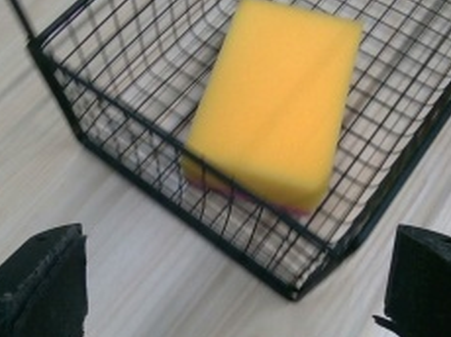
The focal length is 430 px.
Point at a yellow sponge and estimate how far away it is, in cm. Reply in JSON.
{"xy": [267, 118], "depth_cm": 20.0}
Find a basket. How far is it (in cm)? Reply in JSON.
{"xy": [122, 53], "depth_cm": 25.9}
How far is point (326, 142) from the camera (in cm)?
19.5
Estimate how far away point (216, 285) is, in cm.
21.1
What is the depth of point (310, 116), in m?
0.200
